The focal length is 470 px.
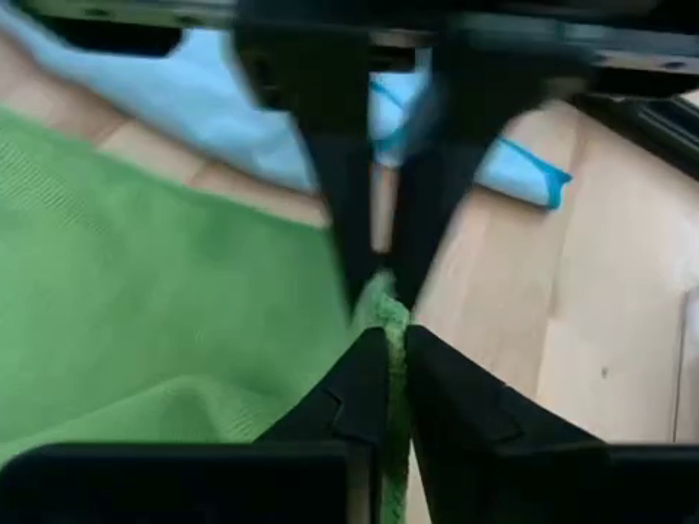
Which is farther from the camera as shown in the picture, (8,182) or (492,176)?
(492,176)

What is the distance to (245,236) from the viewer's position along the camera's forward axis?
214 mm

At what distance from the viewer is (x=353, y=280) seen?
11.1 centimetres

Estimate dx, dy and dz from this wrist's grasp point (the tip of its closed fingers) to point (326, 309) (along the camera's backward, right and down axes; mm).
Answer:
(-100, -20, 2)

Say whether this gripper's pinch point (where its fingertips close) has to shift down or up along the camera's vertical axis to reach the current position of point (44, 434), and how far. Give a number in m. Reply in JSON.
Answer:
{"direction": "down", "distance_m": 0.036}

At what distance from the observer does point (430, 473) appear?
0.084 meters

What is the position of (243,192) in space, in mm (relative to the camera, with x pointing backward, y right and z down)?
(-227, -51, -33)

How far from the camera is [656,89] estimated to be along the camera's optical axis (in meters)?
0.137

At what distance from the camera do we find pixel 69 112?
21.7 centimetres

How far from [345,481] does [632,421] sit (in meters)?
0.252

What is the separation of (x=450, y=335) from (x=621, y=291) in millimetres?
129

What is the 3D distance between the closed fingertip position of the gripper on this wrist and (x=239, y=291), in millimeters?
107

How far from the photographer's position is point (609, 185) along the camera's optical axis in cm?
33.5

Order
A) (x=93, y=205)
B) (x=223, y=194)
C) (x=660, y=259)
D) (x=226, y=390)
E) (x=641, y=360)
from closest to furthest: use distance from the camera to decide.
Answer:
(x=226, y=390), (x=93, y=205), (x=223, y=194), (x=641, y=360), (x=660, y=259)

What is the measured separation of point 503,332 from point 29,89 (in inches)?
9.97

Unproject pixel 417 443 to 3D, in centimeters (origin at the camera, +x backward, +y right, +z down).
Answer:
(-9.2, 1.3, 3.6)

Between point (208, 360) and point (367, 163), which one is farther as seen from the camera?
point (208, 360)

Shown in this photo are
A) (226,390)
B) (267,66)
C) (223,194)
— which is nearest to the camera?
(267,66)

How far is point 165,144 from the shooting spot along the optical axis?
0.739ft

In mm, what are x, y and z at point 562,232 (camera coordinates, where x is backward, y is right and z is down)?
(-291, 132, -18)

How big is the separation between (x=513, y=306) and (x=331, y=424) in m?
0.205

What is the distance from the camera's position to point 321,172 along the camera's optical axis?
10.5 centimetres

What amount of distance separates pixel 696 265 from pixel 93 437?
1.205 feet

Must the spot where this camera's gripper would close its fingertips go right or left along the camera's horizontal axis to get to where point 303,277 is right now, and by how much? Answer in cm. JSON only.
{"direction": "left", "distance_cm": 3.1}

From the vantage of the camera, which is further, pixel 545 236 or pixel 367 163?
pixel 545 236

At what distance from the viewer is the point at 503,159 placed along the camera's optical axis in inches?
11.12

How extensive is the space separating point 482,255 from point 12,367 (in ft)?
0.708
